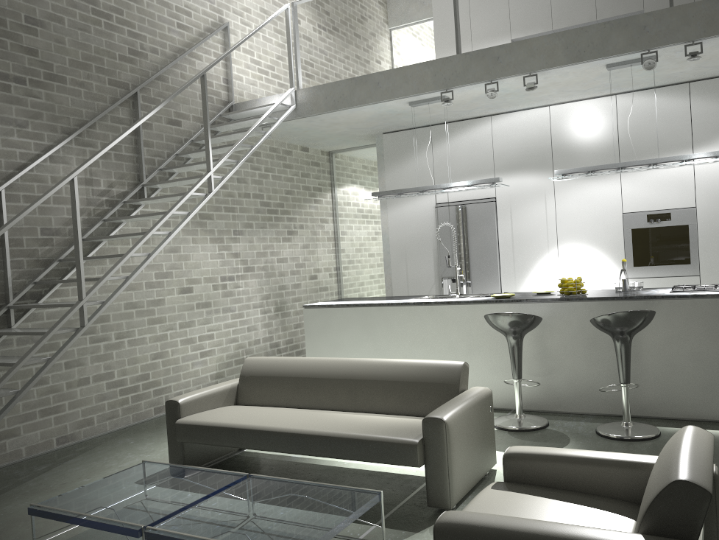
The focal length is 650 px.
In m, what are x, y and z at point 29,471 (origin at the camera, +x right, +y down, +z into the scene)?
(-2.46, 1.50, 4.86)

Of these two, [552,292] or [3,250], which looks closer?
[3,250]

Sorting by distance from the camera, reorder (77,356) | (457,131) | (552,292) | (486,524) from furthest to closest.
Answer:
(457,131) > (552,292) > (77,356) > (486,524)

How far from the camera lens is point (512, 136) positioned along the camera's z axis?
7512mm

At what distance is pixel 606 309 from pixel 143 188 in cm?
436

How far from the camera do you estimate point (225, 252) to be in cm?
739

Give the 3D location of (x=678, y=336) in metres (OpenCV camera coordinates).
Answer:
(2.47, 0.51, 5.05)

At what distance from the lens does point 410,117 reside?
7506 mm

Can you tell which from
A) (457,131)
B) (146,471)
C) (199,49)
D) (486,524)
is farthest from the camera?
(457,131)

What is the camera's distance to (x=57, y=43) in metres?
5.63

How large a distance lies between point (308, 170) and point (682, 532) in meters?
7.55

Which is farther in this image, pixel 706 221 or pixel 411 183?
pixel 411 183

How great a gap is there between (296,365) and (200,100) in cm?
370

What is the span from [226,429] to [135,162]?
128 inches

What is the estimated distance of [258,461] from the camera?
4731 mm

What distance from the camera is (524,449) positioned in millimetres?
2855

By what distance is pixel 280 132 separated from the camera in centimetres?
787

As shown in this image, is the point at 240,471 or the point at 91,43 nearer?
the point at 240,471

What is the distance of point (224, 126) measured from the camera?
704 cm

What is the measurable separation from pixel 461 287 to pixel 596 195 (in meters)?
1.85

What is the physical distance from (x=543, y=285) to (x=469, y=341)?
1.95m

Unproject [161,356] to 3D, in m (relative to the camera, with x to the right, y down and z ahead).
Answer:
(-1.97, 0.86, 6.48)

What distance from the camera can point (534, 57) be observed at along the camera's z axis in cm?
588
